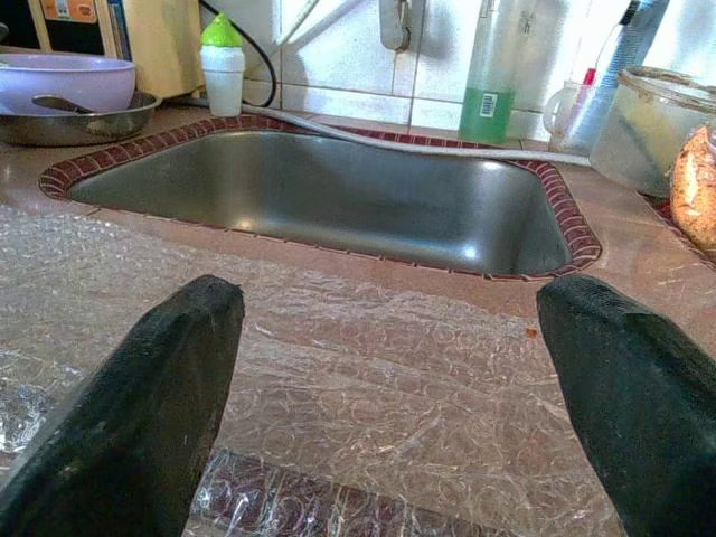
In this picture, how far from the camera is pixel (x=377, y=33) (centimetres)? 59.7 centimetres
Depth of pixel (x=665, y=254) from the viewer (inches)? 11.7 inches
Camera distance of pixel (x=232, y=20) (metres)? 0.630 metres
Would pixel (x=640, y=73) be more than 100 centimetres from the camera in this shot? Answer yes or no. no
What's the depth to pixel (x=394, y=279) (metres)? 0.239 metres
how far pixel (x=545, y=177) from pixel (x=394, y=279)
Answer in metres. 0.303 metres
